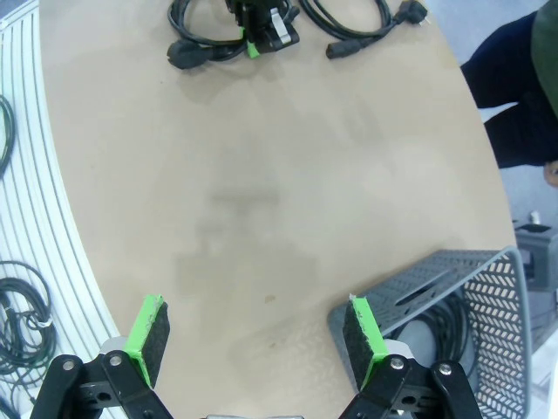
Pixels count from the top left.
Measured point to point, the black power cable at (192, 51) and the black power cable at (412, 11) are 12.7 inches apart.
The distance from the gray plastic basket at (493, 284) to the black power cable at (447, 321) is 3.7 inches.
